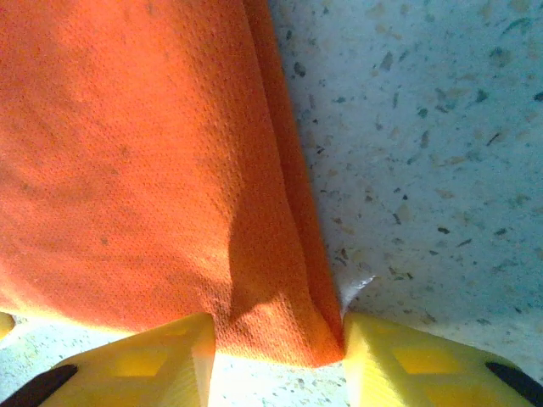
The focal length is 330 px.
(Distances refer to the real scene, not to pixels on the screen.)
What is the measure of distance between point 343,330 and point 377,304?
1.2 cm

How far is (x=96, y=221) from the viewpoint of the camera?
108 millimetres

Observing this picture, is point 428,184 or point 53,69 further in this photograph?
point 53,69

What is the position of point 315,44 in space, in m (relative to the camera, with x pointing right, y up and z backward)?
(0.009, 0.035, -0.071)

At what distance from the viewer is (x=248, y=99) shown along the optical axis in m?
0.07

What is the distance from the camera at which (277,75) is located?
0.07m

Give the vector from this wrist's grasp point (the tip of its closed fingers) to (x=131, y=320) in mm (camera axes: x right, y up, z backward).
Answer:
(-49, -4, -19)

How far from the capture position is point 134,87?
0.09 meters

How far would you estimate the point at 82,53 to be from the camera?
0.09m

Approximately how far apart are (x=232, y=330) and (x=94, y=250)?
55 mm

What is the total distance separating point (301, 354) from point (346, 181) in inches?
1.90

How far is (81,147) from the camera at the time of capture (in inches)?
3.95

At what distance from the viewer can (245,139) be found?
0.247 feet

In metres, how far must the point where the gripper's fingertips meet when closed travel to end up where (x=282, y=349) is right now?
0.005

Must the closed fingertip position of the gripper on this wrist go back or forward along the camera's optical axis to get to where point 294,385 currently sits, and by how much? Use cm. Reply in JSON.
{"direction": "forward", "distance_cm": 1.8}

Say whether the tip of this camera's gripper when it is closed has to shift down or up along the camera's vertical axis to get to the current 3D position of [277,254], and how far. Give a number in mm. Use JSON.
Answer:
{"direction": "up", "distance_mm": 23}

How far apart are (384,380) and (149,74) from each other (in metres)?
0.08

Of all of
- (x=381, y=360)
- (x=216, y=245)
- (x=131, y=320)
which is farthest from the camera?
(x=131, y=320)

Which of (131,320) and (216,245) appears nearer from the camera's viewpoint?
(216,245)

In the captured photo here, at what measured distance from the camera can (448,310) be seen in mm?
78

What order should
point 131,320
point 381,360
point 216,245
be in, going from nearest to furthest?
point 381,360 < point 216,245 < point 131,320

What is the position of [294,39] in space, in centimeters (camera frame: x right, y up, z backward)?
(0.5, 3.7, -7.3)

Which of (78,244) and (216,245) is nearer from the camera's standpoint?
(216,245)

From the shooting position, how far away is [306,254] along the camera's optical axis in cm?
8.5

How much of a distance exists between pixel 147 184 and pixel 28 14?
57mm

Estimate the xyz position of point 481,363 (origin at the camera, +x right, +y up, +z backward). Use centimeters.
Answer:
(4.0, -3.0, -6.3)
